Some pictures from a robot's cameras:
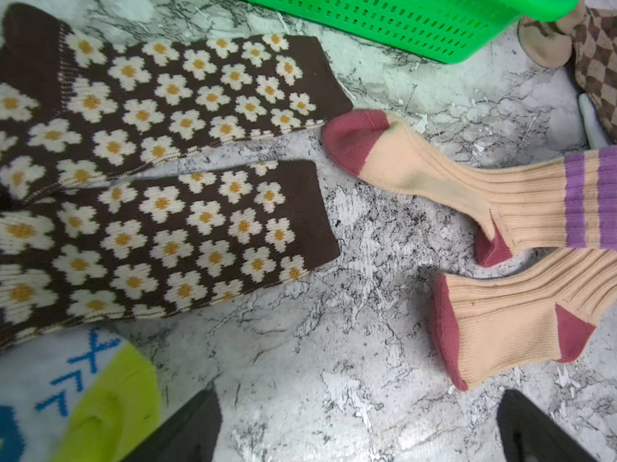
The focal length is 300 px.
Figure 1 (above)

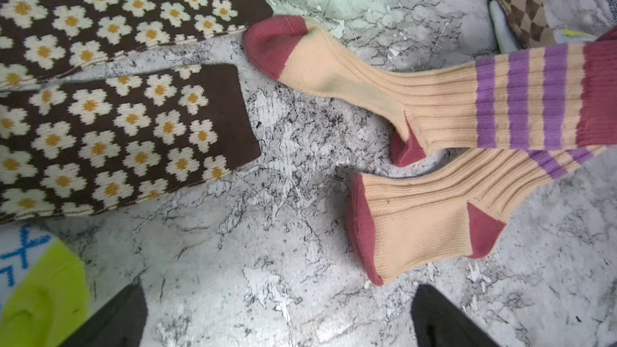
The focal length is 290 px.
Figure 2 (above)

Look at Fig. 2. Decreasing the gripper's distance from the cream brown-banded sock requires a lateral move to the right.
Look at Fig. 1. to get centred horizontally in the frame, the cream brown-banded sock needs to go left.
